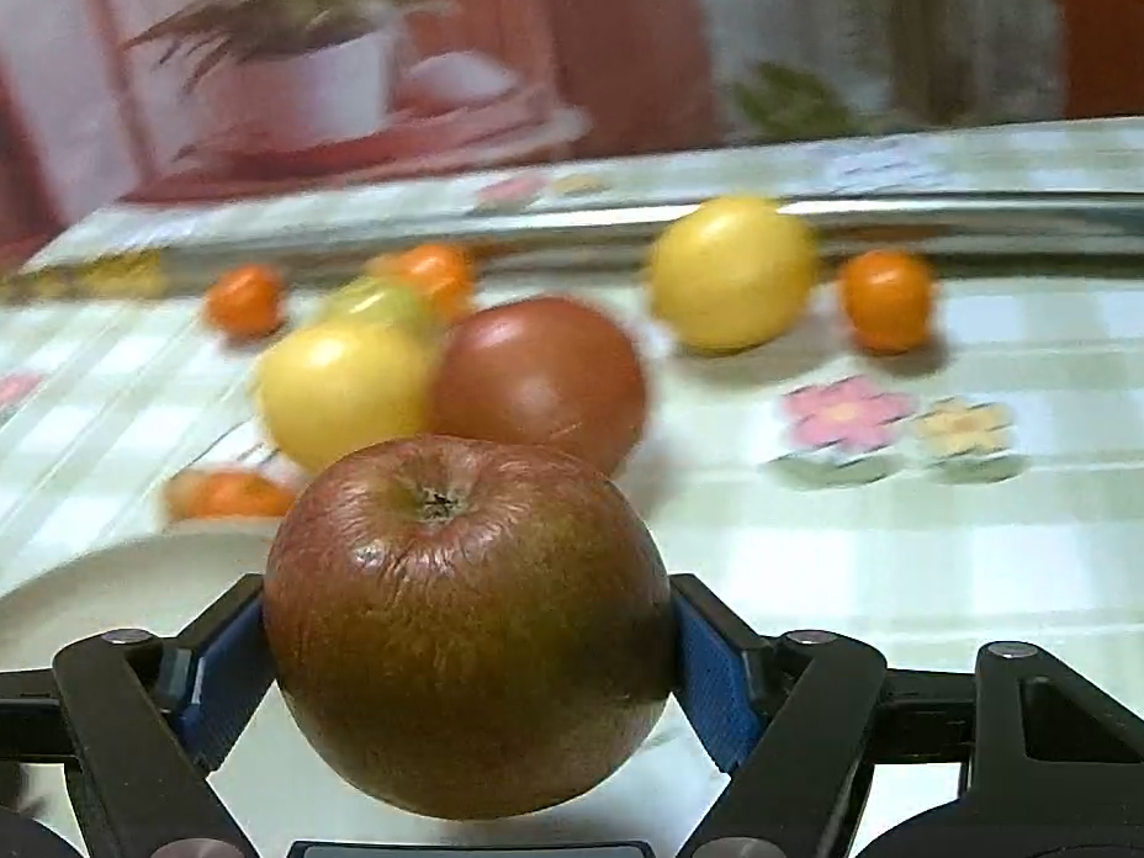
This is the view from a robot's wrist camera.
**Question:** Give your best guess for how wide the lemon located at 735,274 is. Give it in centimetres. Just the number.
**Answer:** 6

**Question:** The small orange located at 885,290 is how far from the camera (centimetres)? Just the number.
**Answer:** 29

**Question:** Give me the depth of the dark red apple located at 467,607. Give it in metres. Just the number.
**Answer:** 0.11

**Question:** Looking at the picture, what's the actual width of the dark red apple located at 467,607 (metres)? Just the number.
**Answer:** 0.06

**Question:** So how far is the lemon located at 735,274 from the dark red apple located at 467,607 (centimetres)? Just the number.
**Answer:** 22

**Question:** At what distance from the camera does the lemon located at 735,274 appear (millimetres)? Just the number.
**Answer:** 306

